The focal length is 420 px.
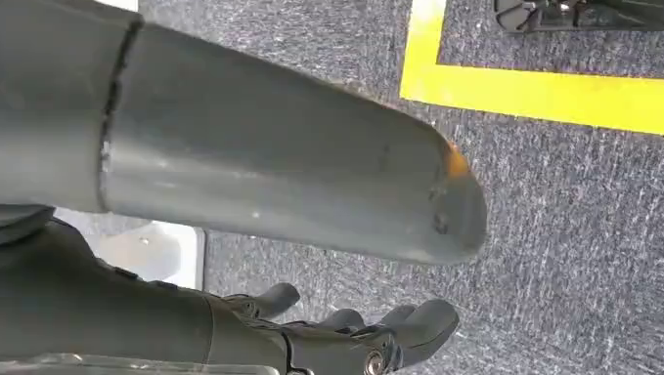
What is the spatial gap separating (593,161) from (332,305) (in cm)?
53.4

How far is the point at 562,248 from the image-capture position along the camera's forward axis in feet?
1.784

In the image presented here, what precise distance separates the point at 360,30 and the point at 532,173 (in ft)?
1.233

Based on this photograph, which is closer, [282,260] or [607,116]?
[607,116]

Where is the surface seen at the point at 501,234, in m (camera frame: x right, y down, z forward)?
(0.244, 0.069, 0.600)

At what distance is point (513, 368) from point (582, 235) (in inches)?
8.89

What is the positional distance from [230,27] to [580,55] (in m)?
0.737

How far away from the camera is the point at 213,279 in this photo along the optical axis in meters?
1.113

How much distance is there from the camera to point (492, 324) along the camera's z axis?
620 mm

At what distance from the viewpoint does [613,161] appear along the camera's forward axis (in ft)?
1.628

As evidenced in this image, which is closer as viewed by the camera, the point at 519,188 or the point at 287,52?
the point at 519,188

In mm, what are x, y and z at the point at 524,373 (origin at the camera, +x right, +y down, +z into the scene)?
(280, 271, 592)

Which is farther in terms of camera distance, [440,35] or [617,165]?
[440,35]

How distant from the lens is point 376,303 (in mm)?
767

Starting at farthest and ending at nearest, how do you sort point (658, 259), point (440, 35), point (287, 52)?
point (287, 52)
point (440, 35)
point (658, 259)

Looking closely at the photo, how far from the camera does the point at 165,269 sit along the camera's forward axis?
117.1 cm

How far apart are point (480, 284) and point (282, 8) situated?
0.645 meters

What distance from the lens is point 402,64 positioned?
0.686 metres

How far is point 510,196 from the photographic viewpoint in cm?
58.5

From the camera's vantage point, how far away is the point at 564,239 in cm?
54.2

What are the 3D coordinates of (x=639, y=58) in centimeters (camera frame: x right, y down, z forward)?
(34.7, -14.7, 47.2)

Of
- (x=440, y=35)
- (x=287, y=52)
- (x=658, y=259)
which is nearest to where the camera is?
(x=658, y=259)

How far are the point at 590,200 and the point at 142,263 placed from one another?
1.105m
